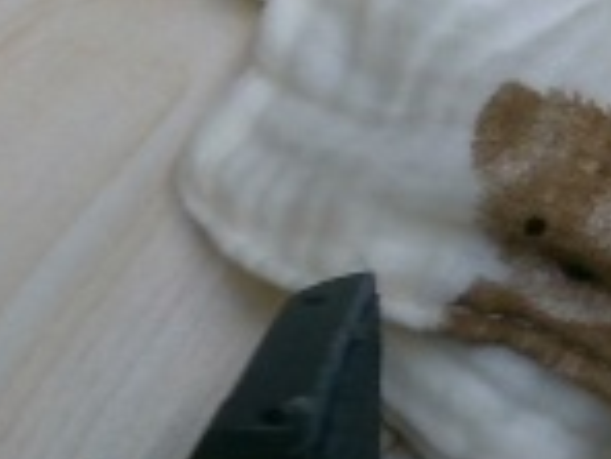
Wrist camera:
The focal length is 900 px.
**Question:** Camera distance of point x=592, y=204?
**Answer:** Maybe 10.4 cm.

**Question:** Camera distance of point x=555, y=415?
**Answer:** Maybe 10.9 cm.

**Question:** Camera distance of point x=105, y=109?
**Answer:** Maybe 14.9 cm.

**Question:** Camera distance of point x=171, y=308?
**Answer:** Maybe 13.2 cm.

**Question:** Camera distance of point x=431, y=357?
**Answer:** Maybe 10.0 cm.

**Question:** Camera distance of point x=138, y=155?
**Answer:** Maybe 14.5 cm.

